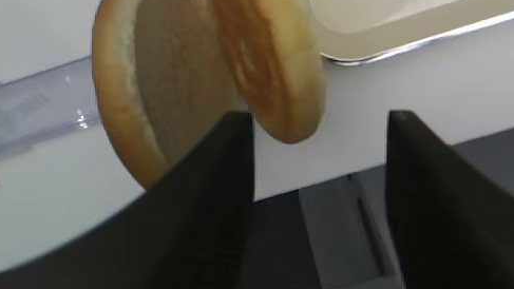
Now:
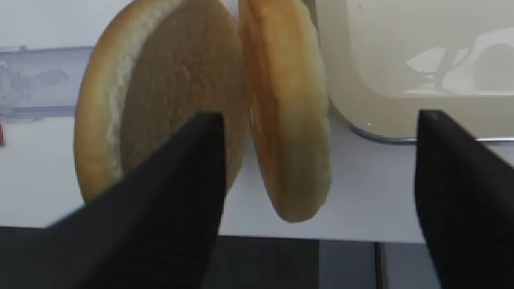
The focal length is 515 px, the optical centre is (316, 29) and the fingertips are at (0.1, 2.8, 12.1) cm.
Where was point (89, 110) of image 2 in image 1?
[105, 69]
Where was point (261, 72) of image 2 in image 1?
[244, 7]
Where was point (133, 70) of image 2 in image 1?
[134, 31]
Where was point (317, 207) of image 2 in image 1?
[318, 119]
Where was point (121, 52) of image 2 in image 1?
[120, 18]
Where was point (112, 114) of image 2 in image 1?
[127, 67]
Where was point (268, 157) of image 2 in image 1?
[270, 92]
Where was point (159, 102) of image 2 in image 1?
[160, 63]
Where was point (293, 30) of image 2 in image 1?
out of view
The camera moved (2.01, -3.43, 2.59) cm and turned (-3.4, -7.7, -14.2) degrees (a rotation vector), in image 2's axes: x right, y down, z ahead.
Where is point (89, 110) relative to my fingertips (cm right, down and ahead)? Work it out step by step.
Match in image 1: (105, 69)
Lens distortion: small
With the camera's turn undone = (105, 69) rotated by (3.4, 7.7, 14.2) degrees = (182, -5)
Disparity in y = -5 − 110 = -115 px
Pixels from centre = -5 − 29 = -34 px
Depth = (focal length × move down − pixels from centre × move ahead) / disparity = (515 × (-3.43) − (-34) × 2.59) / (-115) = (-1766.45 − (-88.06)) / (-115) = -1678.39 / (-115) = 14.6 cm
Right of the camera = (x − centre x) × depth / focal length = (89 − 316) × 14.6 / 515 = -6.4 cm
Down from the camera = (y − centre y) × depth / focal length = (110 − 29) × 14.6 / 515 = 2.3 cm
From the fingertips = (right, down, depth) − fingertips = (-6.4, 2.3, 14.6) − (0.1, 2.8, 12.1) = (-6.5, -0.5, 2.5) cm
Between the fingers? no
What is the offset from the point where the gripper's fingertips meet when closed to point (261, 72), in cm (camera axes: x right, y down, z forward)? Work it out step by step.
Match in image 1: (244, 7)
Lens distortion: small
With the camera's turn undone = (244, 7) rotated by (3.4, 7.7, 14.2) degrees = (324, -32)
Disparity in y = -32 − 72 = -104 px
Pixels from centre = -32 − 29 = -61 px
Depth = (focal length × move down − pixels from centre × move ahead) / disparity = (515 × (-3.43) − (-61) × 2.59) / (-104) = (-1766.45 − (-157.99)) / (-104) = -1608.46 / (-104) = 15.5 cm
Right of the camera = (x − centre x) × depth / focal length = (261 − 316) × 15.5 / 515 = -1.7 cm
Down from the camera = (y − centre y) × depth / focal length = (72 − 29) × 15.5 / 515 = 1.3 cm
From the fingertips = (right, down, depth) − fingertips = (-1.7, 1.3, 15.5) − (0.1, 2.8, 12.1) = (-1.8, -1.5, 3.4) cm
Between the fingers? no
